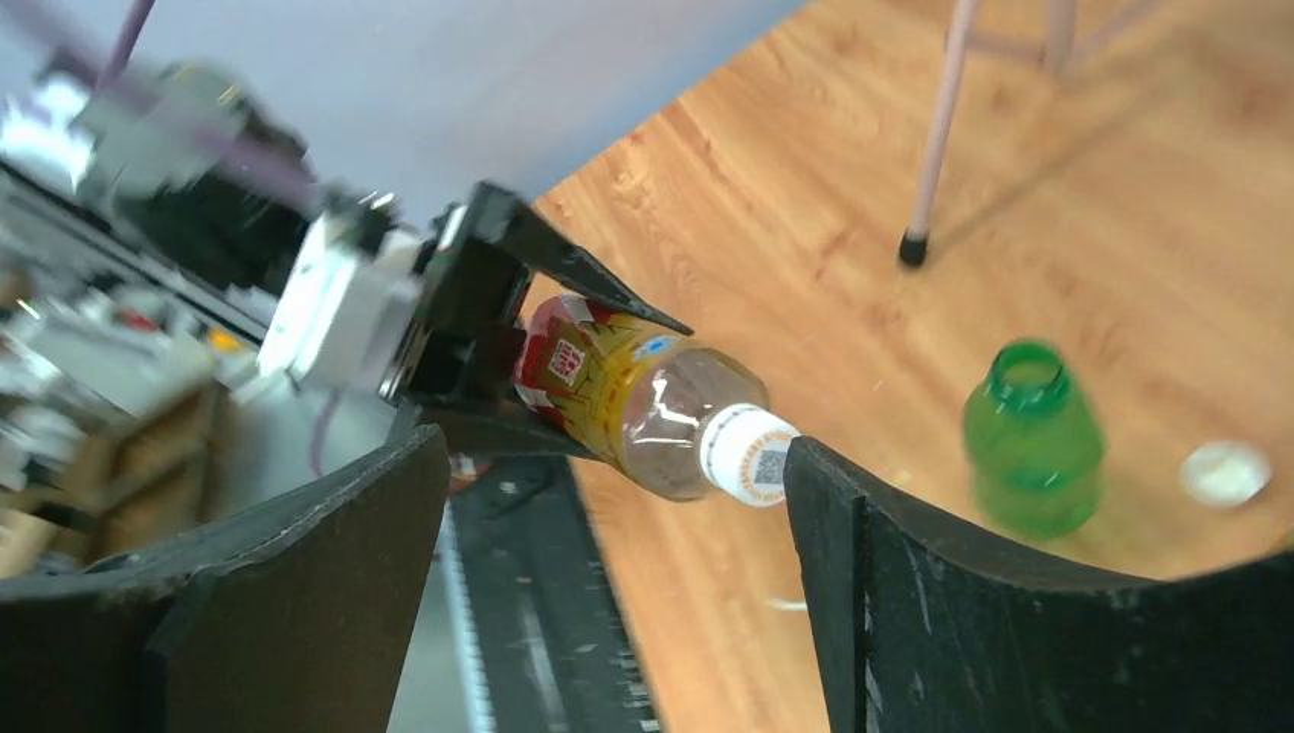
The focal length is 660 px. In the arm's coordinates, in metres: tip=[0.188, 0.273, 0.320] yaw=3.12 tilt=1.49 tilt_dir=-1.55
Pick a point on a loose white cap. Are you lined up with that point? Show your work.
Loose white cap: pixel (1226, 472)
Spot straight below the gripper: (883, 662)
Offset right in the picture ≈ 0.189 m
Offset up in the picture ≈ 0.074 m
Picture right, in the arm's axes = (cos(yaw), sin(yaw)) = (cos(3.12), sin(3.12)) = (-1.000, 0.022)
Picture up, in the arm's axes = (-sin(yaw), cos(yaw)) = (-0.022, -1.000)
Move = offset right × picture right + offset up × picture up = 0.189 × (-1.000, 0.022) + 0.074 × (-0.022, -1.000) = (-0.191, -0.070) m
Goal = tip + move = (0.188, 0.273) + (-0.191, -0.070) = (-0.003, 0.203) m
Length of the move = √((-0.191)² + (-0.070)²) = 0.203 m
Lined up (within 0.02 m)? 0.203 ≥ 0.02, so no
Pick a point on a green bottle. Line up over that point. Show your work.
Green bottle: pixel (1033, 443)
Spot straight below the gripper: (883, 662)
Offset right in the picture ≈ 0.099 m
Offset up in the picture ≈ 0.059 m
Picture right, in the arm's axes = (cos(yaw), sin(yaw)) = (cos(3.12), sin(3.12)) = (-1.000, 0.022)
Picture up, in the arm's axes = (-sin(yaw), cos(yaw)) = (-0.022, -1.000)
Move = offset right × picture right + offset up × picture up = 0.099 × (-1.000, 0.022) + 0.059 × (-0.022, -1.000) = (-0.100, -0.057) m
Goal = tip + move = (0.188, 0.273) + (-0.100, -0.057) = (0.088, 0.216) m
Length of the move = √((-0.100)² + (-0.057)²) = 0.115 m
Already lined up (within 0.02 m)? 0.115 ≥ 0.02, so no
